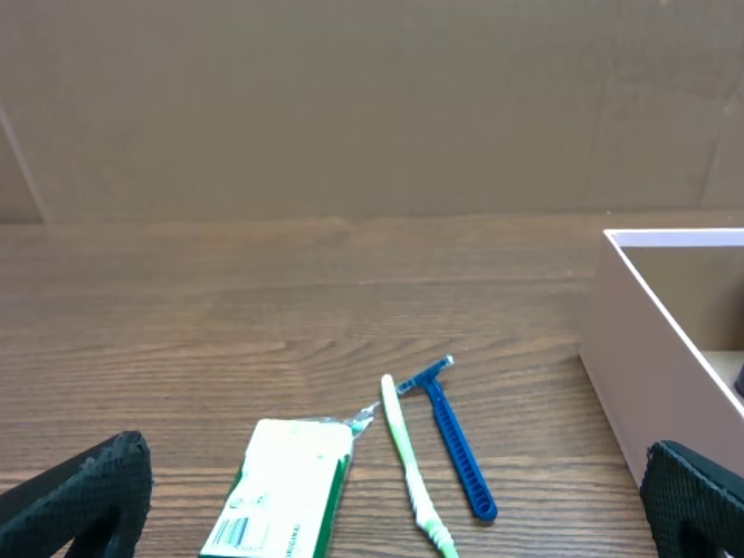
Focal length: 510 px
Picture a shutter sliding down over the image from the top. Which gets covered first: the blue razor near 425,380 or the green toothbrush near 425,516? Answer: the blue razor
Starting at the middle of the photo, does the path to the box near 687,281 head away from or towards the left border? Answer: away from
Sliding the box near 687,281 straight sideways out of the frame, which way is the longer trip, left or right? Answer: left
